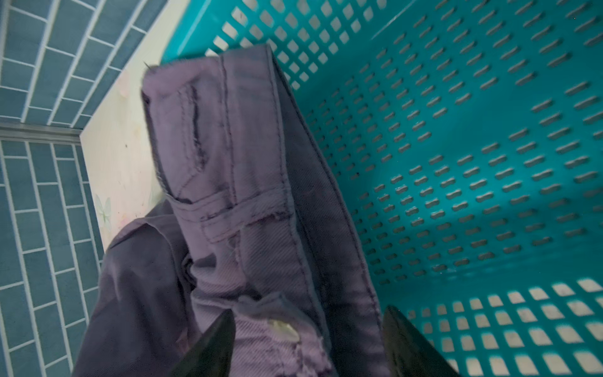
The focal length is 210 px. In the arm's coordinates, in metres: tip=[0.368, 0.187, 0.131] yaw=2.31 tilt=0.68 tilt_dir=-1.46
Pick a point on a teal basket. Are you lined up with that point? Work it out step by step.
Teal basket: pixel (449, 96)
Spot straight below the gripper: (303, 316)
Error right in the image ≈ 0.051 m
Error up in the image ≈ 0.111 m
Image right, in the arm's axes = (cos(yaw), sin(yaw)) = (cos(2.31), sin(2.31)) = (-0.674, 0.739)
Image up, in the arm's axes = (-sin(yaw), cos(yaw)) = (-0.739, -0.674)
Move = error right × image right + error up × image up = 0.051 × (-0.674, 0.739) + 0.111 × (-0.739, -0.674) = (-0.116, -0.037) m
New position = tip + move = (0.368, 0.187) + (-0.116, -0.037) = (0.252, 0.150) m
Length of the move = √((-0.116)² + (-0.037)²) = 0.122 m
Lined up (within 0.02 m)? 0.122 ≥ 0.02, so no
